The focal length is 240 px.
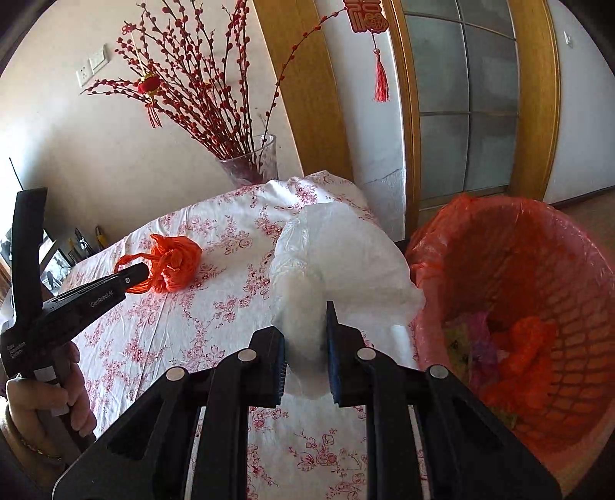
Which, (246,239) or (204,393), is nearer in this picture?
(204,393)

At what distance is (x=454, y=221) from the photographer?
0.192 meters

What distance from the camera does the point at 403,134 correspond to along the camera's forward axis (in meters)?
0.678

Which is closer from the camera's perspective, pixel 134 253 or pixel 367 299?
pixel 367 299

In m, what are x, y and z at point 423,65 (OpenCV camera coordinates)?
(0.526, -0.829, 0.726)

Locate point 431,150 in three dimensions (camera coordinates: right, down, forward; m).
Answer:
(0.647, -0.514, 1.032)

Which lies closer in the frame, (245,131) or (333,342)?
(333,342)

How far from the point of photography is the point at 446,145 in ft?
3.295

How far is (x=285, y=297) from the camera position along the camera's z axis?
0.326ft

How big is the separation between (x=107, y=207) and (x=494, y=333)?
4.384 feet

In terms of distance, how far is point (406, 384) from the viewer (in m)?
0.063

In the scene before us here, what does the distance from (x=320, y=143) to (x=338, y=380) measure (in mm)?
724

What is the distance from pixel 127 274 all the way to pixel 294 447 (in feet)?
0.648

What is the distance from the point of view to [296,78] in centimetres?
54.2

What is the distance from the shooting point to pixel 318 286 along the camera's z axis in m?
0.105

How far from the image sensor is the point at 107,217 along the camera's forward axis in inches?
31.37

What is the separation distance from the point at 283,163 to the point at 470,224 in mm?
654

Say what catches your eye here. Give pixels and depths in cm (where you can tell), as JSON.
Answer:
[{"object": "white bag", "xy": [346, 261], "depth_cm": 12.1}, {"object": "lined bin", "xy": [557, 307]}]
